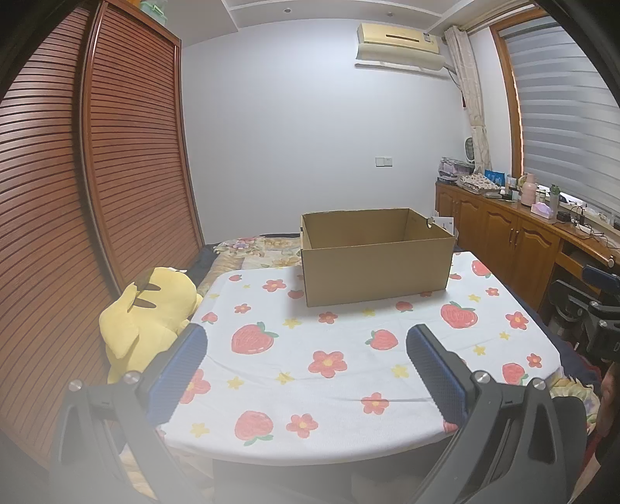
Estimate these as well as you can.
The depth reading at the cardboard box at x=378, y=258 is 0.41 meters.
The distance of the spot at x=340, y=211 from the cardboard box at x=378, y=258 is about 0.24 meters.
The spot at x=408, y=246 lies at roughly 0.40 meters from the camera.
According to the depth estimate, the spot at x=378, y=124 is 1.93 meters from the camera.
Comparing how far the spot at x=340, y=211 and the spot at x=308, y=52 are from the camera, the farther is the spot at x=308, y=52.
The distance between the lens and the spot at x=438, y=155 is 2.03 meters.
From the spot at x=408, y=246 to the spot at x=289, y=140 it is 1.93 meters.
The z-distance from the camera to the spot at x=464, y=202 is 1.72 meters.
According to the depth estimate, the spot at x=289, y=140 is 1.98 meters from the camera.
